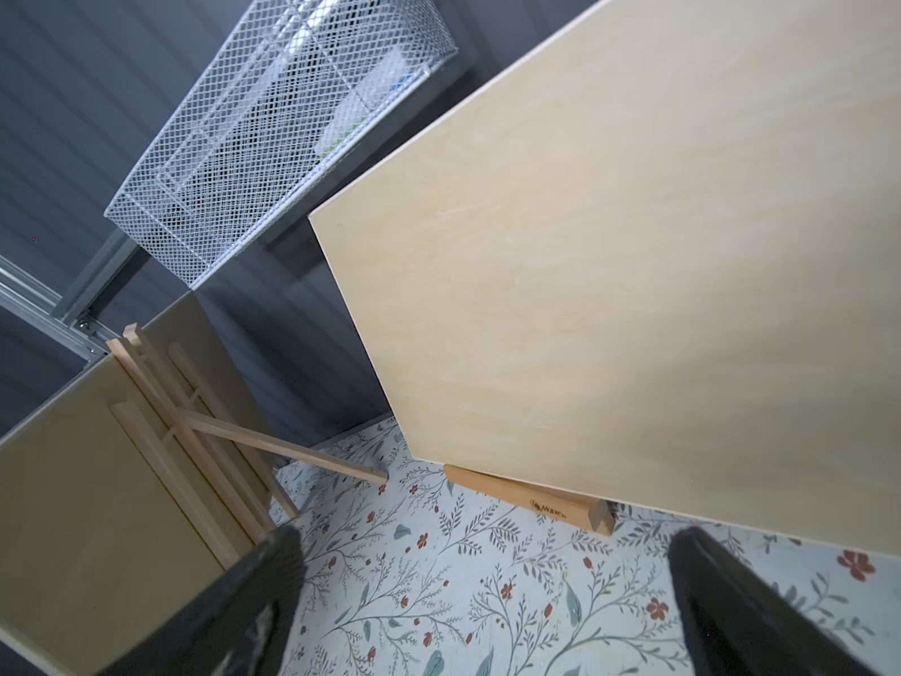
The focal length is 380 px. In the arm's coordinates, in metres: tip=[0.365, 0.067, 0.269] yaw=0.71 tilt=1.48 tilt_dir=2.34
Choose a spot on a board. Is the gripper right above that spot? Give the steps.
Board: at (646, 263)
Spot straight below the gripper: below the picture
Error right in the picture ≈ 0.076 m
Error up in the picture ≈ 0.150 m
Picture right, in the arm's axes = (cos(yaw), sin(yaw)) = (cos(0.71), sin(0.71)) = (0.758, 0.652)
Picture up, in the arm's axes = (-sin(yaw), cos(yaw)) = (-0.652, 0.758)
Move = error right × picture right + error up × picture up = 0.076 × (0.758, 0.652) + 0.150 × (-0.652, 0.758) = (-0.040, 0.163) m
Goal = tip + move = (0.365, 0.067) + (-0.040, 0.163) = (0.325, 0.230) m
Distance to move = √((-0.040)² + 0.163²) = 0.168 m
Lined up (within 0.02 m)? 0.168 ≥ 0.02, so no
